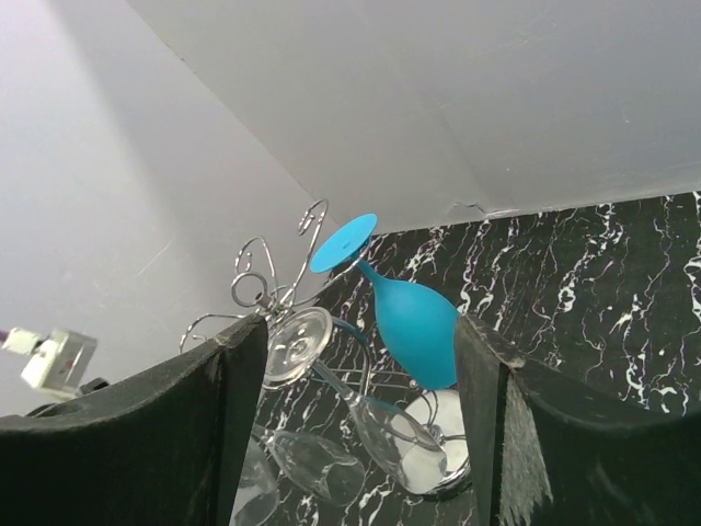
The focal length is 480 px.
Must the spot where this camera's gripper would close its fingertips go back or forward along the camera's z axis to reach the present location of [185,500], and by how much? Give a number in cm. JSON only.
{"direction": "back", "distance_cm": 6.1}

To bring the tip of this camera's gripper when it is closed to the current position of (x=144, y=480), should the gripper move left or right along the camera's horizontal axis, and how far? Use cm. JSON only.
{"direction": "left", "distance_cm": 3.4}

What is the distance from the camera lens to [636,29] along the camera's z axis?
527mm

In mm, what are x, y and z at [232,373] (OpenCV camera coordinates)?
(-28, 26, 115)

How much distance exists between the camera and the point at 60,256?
761 mm

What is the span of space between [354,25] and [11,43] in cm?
51.0

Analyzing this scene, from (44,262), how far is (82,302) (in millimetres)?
81

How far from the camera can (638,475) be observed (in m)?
0.048

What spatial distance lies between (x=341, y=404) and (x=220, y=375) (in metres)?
0.722

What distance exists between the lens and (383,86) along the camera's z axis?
29.88 inches

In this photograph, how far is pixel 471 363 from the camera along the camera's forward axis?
0.119 metres

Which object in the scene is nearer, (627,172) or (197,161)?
(627,172)

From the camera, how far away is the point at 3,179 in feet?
2.371

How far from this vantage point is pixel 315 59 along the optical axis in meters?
0.780

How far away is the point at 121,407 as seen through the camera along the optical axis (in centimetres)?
7.7

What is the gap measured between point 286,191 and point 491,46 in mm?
545

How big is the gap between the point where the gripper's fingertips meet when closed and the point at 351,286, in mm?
854

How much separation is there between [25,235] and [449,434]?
677 mm

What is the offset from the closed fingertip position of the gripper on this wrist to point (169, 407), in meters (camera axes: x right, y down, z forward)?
(-0.033, 0.005, -0.068)

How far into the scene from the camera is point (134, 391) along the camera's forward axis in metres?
0.086

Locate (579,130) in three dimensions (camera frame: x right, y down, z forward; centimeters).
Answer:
(32.8, -18.9, 65.6)

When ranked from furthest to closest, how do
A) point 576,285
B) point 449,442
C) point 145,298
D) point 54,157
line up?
point 145,298
point 54,157
point 576,285
point 449,442

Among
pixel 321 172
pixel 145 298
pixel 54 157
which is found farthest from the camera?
pixel 321 172

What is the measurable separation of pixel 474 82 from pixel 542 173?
0.185 metres

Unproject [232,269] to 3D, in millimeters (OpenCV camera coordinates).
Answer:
(-228, 12, 948)

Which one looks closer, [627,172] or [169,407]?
[169,407]
